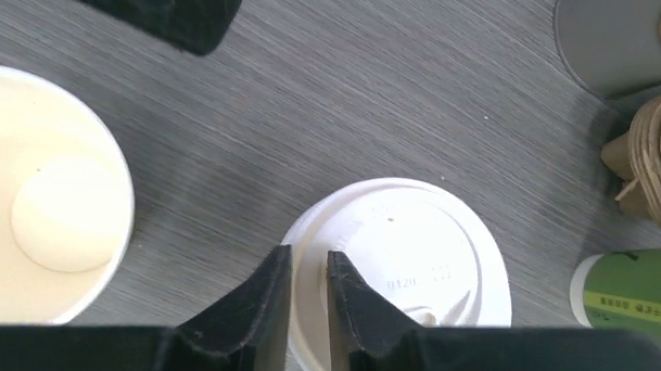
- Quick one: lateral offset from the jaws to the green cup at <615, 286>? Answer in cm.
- 20 cm to the right, more or less.
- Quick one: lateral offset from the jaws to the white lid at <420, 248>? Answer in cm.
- 4 cm to the right, more or less.
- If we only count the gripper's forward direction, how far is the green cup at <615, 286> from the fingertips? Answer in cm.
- It's 6 cm.
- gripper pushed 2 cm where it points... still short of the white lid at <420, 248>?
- no
